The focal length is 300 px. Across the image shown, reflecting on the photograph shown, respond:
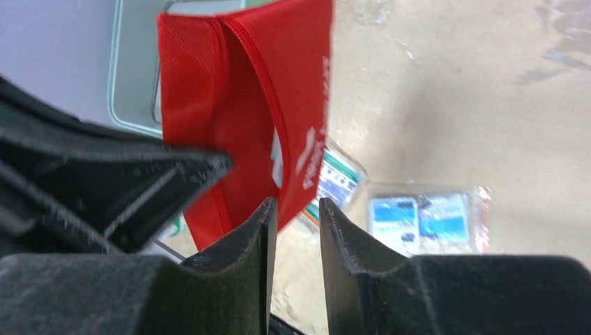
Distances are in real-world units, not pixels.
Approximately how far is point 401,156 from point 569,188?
15.1 centimetres

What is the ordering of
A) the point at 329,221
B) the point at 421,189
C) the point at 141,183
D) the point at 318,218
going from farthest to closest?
the point at 318,218, the point at 421,189, the point at 141,183, the point at 329,221

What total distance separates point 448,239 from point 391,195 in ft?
0.242

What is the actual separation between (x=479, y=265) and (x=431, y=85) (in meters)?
0.330

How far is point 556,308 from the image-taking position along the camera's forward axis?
0.100 feet

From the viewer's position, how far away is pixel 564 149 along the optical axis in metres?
0.271

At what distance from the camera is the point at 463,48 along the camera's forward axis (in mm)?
306

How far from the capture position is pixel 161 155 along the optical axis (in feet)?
0.511

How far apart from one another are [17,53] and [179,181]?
1.406 feet

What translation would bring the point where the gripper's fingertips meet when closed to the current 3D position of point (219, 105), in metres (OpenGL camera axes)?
(-0.041, 0.050, -0.008)

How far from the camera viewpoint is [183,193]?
0.175 m

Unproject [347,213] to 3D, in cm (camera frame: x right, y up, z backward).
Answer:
(5.7, -5.1, -37.3)

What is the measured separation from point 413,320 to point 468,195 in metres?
0.315

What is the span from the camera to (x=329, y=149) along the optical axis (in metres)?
0.371

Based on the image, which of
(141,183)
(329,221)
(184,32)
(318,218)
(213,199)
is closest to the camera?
(329,221)

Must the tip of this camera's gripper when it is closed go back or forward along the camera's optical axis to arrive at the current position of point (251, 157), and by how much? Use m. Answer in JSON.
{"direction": "forward", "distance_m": 0.057}

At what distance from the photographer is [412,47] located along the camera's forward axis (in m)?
0.330

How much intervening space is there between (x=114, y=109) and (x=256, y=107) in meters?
0.397

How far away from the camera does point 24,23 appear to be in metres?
0.403

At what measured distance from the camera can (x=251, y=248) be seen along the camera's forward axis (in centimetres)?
8.4

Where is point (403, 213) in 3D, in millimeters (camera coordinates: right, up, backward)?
(111, -45, -328)

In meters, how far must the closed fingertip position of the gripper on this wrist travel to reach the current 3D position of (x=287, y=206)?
0.052

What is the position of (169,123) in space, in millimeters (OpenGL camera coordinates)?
(-69, 25, -157)

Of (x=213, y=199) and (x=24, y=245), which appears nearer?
(x=24, y=245)

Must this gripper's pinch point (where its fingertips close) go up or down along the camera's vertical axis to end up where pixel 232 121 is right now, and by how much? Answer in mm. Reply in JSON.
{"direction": "up", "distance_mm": 45}

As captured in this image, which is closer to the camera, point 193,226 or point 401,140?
point 193,226

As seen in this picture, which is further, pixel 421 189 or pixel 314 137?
pixel 421 189
